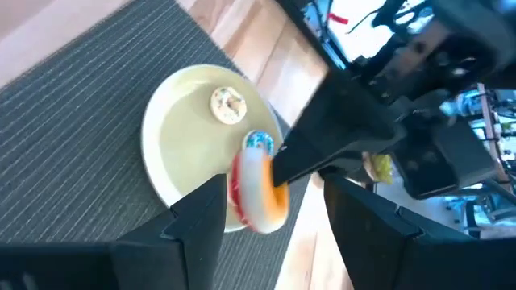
(1) need to line up on the cream donut @ (260, 200), how much each way
Use m.
Solution: 0.008 left, then 0.026 down
(2) What is the depth gap between the gripper fingertips and the cream donut @ (260, 200), along the approach direction only? Use m. Just the number.
Solution: 0.034
